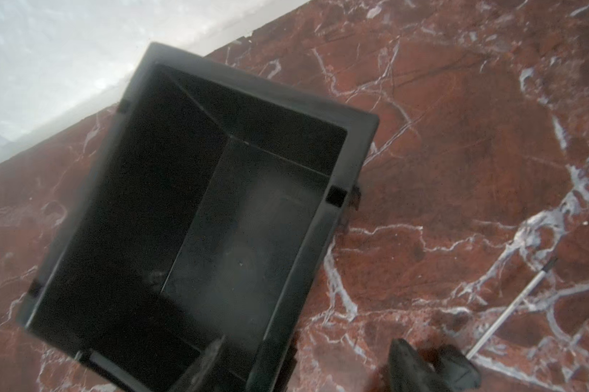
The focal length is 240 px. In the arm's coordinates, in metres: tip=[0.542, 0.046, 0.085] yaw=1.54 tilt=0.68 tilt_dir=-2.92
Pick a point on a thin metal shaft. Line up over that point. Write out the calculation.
Thin metal shaft: pixel (541, 274)
Where the gripper would land: (324, 311)
Error right in the picture ≈ 0.131 m
Error up in the picture ≈ 0.024 m
Picture right, in the arm's axes = (cos(yaw), sin(yaw)) = (cos(1.54), sin(1.54)) = (0.031, 1.000)
Picture up, in the arm's axes = (-sin(yaw), cos(yaw)) = (-1.000, 0.031)
Move = error right * picture right + error up * picture up = 0.131 * (0.031, 1.000) + 0.024 * (-1.000, 0.031) = (-0.020, 0.132) m
Target = tip + move = (0.542, 0.046) + (-0.020, 0.132) = (0.522, 0.178) m
Length of the move = sqrt((-0.020)^2 + 0.132^2) = 0.134 m
Lined up before the move (within 0.02 m)? 0.134 >= 0.02, so no
